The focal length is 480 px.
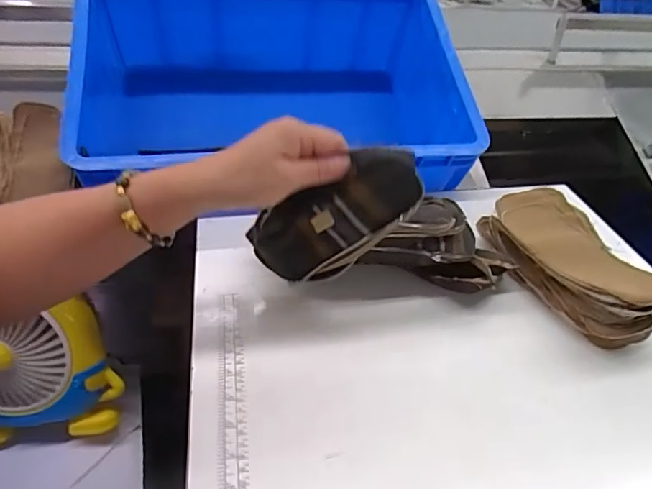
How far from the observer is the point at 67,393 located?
27.19 inches

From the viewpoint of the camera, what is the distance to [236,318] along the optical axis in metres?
0.478

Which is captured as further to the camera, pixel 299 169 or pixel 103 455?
pixel 103 455

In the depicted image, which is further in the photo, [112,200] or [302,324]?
[302,324]

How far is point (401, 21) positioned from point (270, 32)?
219 millimetres

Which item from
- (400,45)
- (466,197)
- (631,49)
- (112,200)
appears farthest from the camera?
(631,49)

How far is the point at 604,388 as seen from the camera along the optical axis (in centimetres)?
43.9

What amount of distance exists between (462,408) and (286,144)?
0.878ft

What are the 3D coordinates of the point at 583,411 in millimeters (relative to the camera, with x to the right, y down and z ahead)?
(229, 149, 422)

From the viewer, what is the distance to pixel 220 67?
2.807ft

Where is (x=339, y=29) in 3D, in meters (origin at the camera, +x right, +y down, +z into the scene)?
(0.024, -0.366, 0.823)

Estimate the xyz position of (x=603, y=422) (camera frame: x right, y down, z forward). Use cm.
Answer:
(24.4, 15.7, 41.7)

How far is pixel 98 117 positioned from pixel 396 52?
51.1 centimetres

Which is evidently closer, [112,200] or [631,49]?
[112,200]

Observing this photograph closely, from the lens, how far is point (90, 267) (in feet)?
1.311

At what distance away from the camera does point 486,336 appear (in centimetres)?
47.6

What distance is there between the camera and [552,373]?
17.62 inches

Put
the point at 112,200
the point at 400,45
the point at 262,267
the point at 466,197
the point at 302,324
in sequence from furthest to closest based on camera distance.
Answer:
1. the point at 400,45
2. the point at 466,197
3. the point at 262,267
4. the point at 302,324
5. the point at 112,200

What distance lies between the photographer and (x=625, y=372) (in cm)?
45.2

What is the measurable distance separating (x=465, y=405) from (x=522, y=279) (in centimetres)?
17.7

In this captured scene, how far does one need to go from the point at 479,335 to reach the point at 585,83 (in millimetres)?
791

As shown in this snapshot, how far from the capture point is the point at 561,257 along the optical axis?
0.494 m

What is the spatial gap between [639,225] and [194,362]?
4.176 ft
